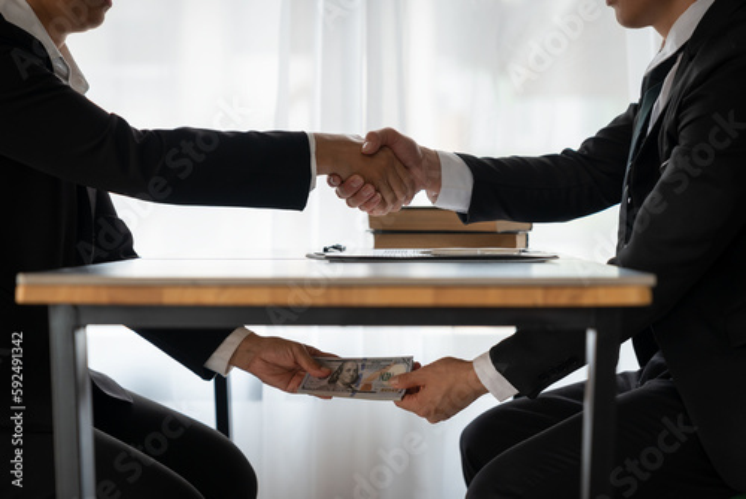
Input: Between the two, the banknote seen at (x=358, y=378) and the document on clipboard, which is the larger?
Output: the document on clipboard
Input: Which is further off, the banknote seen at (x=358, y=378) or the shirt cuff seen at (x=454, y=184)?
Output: the shirt cuff
